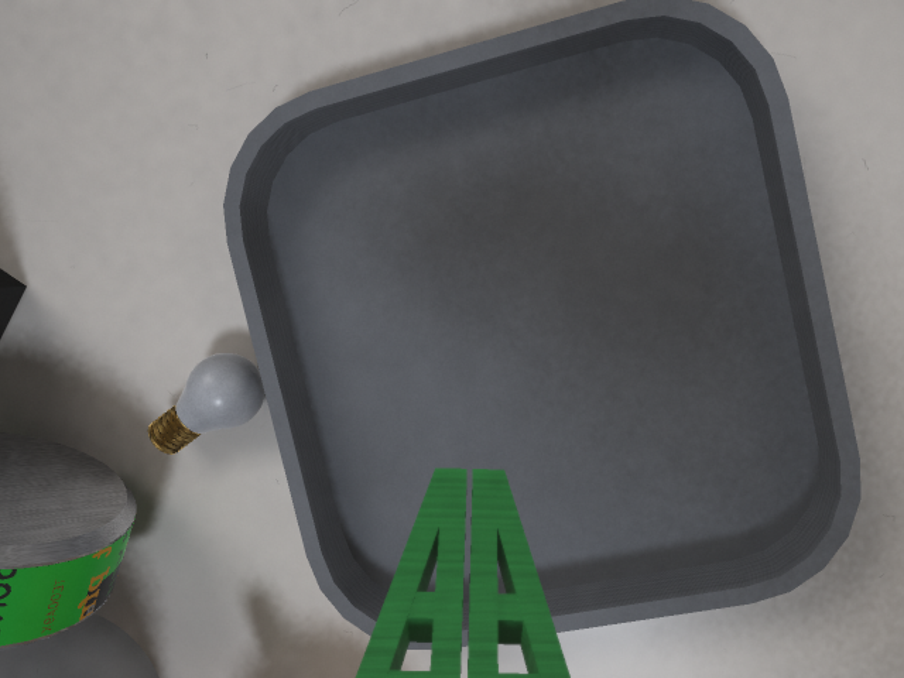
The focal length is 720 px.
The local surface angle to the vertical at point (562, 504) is 90°.
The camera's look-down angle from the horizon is 78°.
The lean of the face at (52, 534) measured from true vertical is 0°.
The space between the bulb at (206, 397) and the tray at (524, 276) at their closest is 6 mm.
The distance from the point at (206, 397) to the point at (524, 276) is 112 mm.
